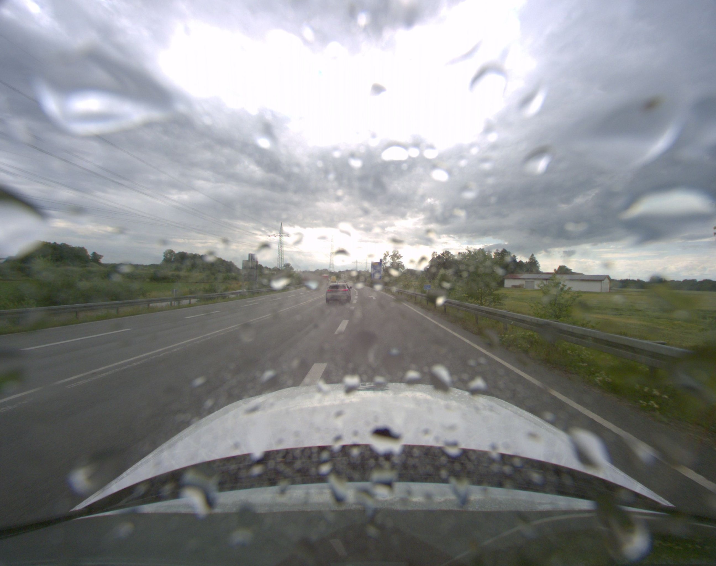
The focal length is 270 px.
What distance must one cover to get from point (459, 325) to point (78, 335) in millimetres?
12501

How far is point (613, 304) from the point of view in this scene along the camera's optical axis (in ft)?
178

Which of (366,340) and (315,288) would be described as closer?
(366,340)

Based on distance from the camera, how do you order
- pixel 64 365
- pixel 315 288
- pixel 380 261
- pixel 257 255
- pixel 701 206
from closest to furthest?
pixel 64 365 < pixel 701 206 < pixel 315 288 < pixel 257 255 < pixel 380 261

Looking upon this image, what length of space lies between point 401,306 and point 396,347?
10.3 meters

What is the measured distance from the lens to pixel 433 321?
10.0 m

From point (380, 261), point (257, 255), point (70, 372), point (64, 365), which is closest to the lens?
point (70, 372)

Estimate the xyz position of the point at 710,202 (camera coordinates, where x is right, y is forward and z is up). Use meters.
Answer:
(10.23, 7.90, 2.29)

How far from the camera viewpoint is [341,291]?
1862 cm

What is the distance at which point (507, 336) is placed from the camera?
6.54m

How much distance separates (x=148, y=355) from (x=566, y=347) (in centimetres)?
881

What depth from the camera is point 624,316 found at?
34829 mm

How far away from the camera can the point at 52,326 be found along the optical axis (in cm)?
1064

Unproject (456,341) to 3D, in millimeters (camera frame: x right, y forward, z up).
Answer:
(2348, 6714, -1488)

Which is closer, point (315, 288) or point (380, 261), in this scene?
point (315, 288)

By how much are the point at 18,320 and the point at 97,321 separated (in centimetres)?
220

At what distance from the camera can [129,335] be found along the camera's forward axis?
8.49 m

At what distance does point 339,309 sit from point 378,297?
11.0 m

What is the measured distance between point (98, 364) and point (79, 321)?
972 centimetres

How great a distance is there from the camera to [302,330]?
8617 mm

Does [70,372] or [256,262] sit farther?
[256,262]

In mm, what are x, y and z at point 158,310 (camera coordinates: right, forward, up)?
(-12332, 16131, -1731)

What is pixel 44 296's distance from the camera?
26.5m
